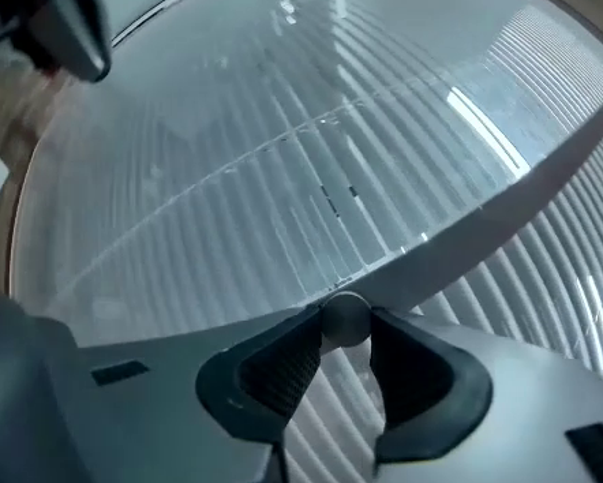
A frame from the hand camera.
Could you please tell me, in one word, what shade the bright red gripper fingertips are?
Black
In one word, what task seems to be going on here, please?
Grasping
what depth is the point at (x=457, y=51) at
approx. 14.3 centimetres
From where the camera sits, does the point at (x=295, y=240) lie nearer than the small round knob at (x=344, y=322)?
no
Compared to the point at (x=493, y=266), how much farther from the lens is the point at (x=205, y=142)?
approx. 10.5 centimetres
Let me know the depth of the point at (x=508, y=41).
approx. 11.9 centimetres
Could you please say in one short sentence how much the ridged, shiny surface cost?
I can't tell its cost from the photo.
